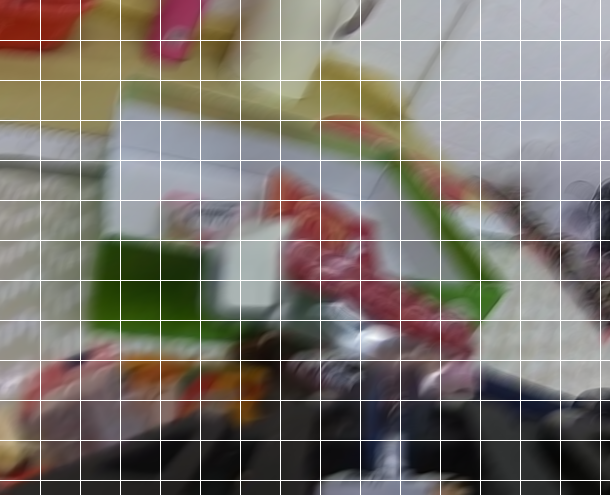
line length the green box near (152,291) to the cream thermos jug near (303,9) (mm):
511
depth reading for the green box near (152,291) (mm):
265
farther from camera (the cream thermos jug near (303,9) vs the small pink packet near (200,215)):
cream thermos jug
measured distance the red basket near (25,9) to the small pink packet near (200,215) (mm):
354
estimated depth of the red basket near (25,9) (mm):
451
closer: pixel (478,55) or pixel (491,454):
pixel (491,454)
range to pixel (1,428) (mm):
174
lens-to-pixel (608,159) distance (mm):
1251
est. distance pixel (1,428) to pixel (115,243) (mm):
104
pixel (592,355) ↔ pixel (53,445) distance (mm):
506
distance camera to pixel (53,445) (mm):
199
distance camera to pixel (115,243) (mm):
238
